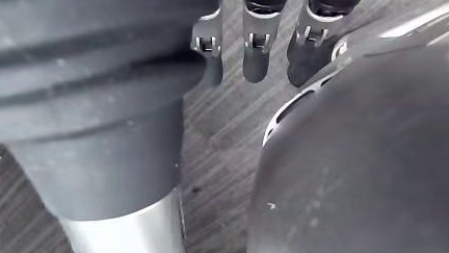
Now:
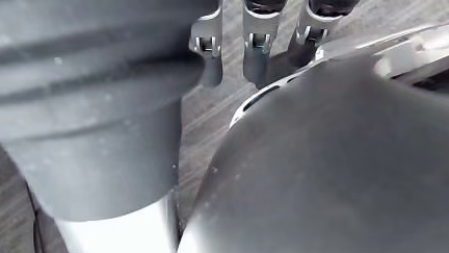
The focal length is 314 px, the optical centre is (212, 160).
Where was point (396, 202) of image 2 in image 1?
out of view
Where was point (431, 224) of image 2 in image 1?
out of view
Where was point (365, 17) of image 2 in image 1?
out of view
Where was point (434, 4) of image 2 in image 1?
out of view
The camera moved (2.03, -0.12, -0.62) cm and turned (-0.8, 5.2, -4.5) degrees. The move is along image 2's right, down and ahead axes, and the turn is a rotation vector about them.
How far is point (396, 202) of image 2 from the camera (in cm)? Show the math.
In image 1: out of view, so can't triangulate
Depth ≈ 4.0 cm
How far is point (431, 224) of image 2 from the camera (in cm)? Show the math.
In image 1: out of view, so can't triangulate
Depth ≈ 3.6 cm
